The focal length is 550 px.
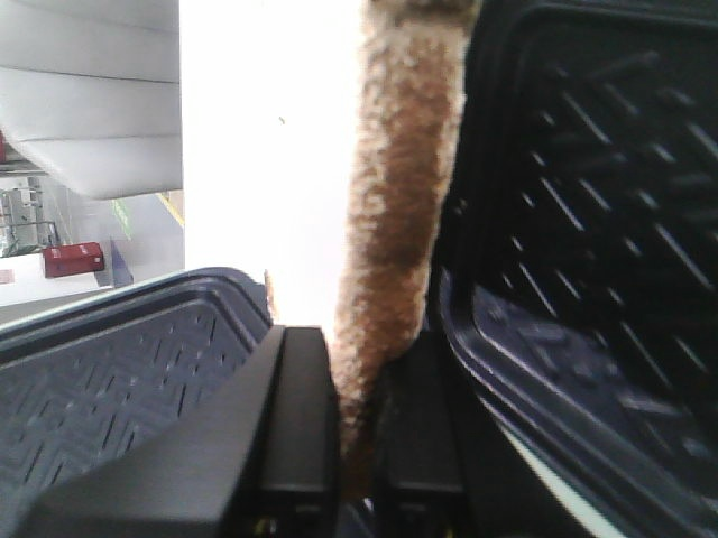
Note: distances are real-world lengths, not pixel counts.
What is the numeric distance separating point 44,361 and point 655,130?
0.249 metres

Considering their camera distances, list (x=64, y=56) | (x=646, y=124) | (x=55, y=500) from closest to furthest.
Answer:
(x=55, y=500) → (x=646, y=124) → (x=64, y=56)

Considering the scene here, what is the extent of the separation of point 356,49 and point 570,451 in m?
0.134

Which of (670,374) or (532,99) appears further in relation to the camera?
(532,99)

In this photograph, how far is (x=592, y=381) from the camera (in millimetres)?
154

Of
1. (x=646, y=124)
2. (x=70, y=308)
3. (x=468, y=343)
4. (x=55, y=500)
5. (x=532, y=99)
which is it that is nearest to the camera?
(x=55, y=500)

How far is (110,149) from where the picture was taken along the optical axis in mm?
1199

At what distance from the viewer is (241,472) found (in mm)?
68

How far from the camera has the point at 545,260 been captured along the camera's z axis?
0.163m

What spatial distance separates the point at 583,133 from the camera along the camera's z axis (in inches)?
5.79

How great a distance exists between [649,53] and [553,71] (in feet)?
0.086

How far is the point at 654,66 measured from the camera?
0.129m

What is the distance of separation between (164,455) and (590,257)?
0.395 feet

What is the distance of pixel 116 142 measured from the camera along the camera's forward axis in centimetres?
120.9

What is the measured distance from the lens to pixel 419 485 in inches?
2.85

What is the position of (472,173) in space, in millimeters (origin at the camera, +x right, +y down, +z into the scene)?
(37, -23, 179)

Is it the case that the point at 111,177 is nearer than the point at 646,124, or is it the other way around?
the point at 646,124

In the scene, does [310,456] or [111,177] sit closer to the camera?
[310,456]

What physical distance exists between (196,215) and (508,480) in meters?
0.577

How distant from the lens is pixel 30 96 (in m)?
1.138

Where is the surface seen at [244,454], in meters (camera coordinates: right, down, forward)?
(-0.015, 0.027, 0.072)

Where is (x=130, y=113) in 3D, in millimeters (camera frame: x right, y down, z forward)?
(-505, -288, 1221)

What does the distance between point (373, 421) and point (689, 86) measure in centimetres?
10.1
